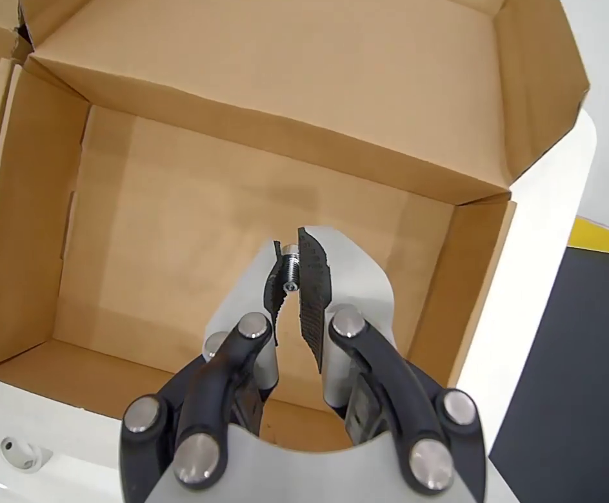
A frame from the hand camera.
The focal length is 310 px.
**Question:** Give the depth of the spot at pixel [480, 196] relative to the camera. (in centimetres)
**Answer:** about 20.7 centimetres

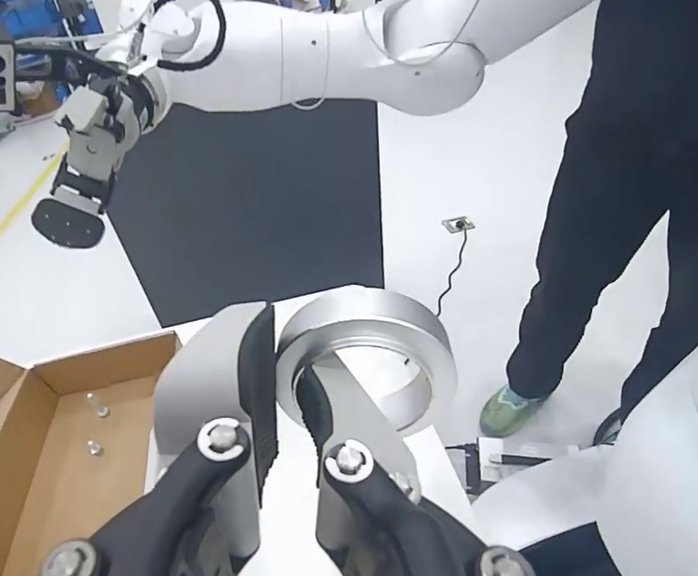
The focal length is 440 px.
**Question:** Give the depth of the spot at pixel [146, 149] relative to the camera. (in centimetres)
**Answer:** about 106.2 centimetres

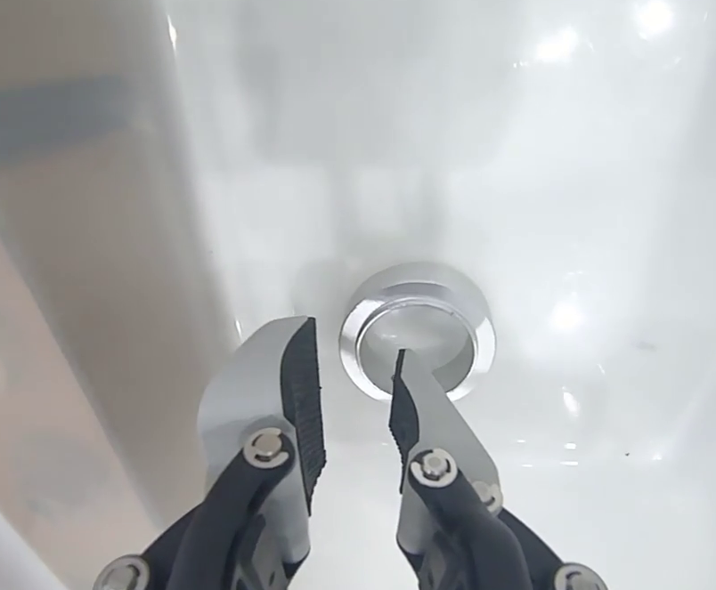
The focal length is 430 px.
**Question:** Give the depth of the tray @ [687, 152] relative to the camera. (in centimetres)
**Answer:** about 11.5 centimetres

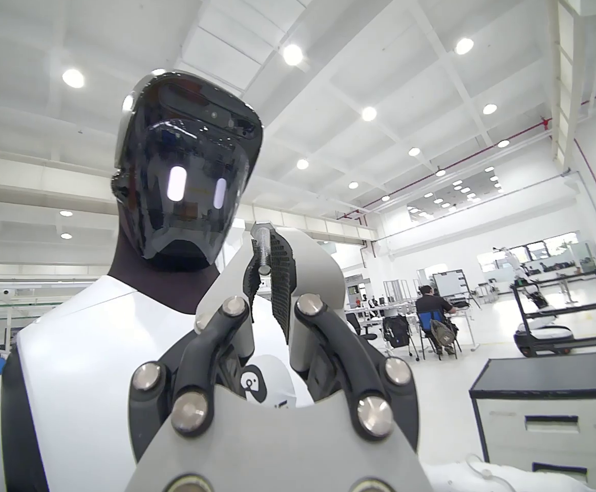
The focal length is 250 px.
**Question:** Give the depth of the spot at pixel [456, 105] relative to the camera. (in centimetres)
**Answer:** about 426.2 centimetres

